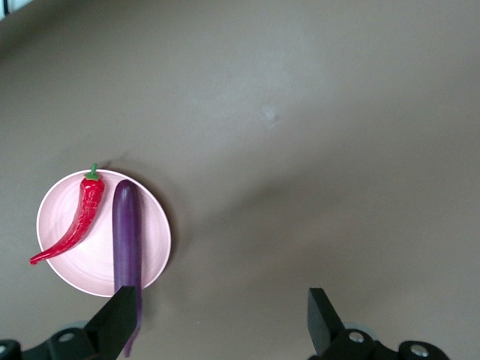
Depth aside, aligning with the eggplant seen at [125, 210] needs a move of 15.1 cm to the left and 0.4 cm up.
In this image, the red chili pepper sits on the gripper's left.
The axial distance from the jaws to the eggplant is 23.7 cm.
The lateral offset of the pink plate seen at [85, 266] from the gripper fingertips is 23.6 cm to the left.
The TCP, moving up or down in the tool frame to center on the red chili pepper, needs to go 3.8 cm up.
Projected onto the approach axis, the distance from the fingertips to the pink plate comes to 28.2 cm.
